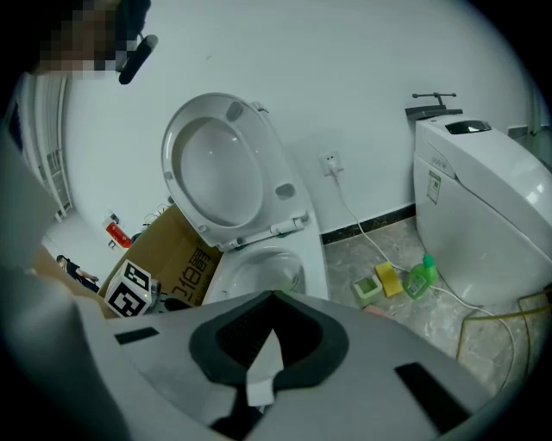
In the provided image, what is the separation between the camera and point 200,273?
44.9cm

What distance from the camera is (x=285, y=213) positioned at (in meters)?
0.319

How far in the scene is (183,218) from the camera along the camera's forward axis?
45.0 centimetres

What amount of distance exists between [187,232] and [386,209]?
36.06 inches

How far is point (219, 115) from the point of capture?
21.0 cm

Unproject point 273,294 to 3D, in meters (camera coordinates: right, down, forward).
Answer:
(-0.002, 0.059, 0.101)

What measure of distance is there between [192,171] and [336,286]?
68.4cm

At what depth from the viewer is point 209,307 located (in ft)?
0.265

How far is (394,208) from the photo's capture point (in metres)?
0.528

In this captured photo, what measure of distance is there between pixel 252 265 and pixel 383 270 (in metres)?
0.530

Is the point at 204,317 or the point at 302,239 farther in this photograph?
the point at 302,239

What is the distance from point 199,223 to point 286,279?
1.131 ft

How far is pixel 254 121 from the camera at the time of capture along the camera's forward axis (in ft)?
0.699

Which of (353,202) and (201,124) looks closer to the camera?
(201,124)

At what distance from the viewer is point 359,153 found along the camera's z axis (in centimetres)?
41.7

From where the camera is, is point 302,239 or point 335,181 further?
point 335,181

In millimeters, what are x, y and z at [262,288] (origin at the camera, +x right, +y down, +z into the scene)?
(-49, 238, 443)
